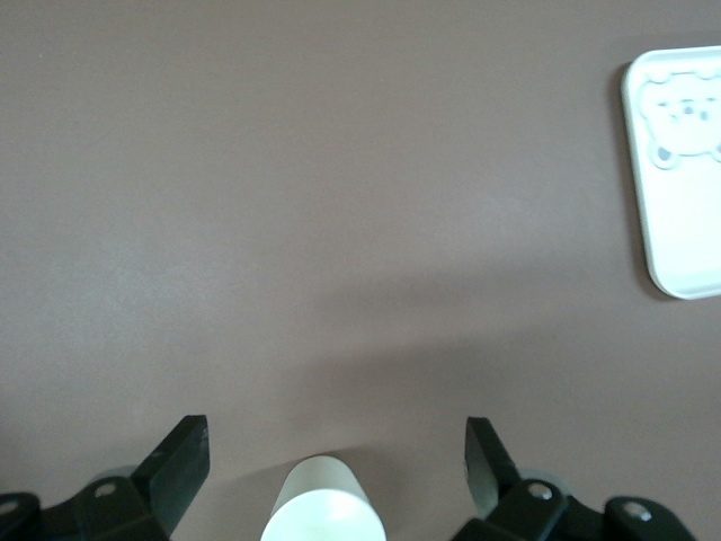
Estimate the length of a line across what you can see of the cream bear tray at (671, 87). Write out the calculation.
Physical span ≈ 22.0 cm
Opposite edges: (671, 50), (671, 294)
Span in the image = 294 - 50 = 244 px
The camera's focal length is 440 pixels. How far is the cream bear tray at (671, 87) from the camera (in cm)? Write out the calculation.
Distance from the camera = focal length * physical span / span in the image = 440 * 22.0 / 244 = 39.7 cm
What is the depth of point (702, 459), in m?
0.39
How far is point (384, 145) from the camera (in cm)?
35.9
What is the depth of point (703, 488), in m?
0.39
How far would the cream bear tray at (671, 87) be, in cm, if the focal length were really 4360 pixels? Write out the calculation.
Distance from the camera = focal length * physical span / span in the image = 4360 * 22.0 / 244 = 393.1 cm
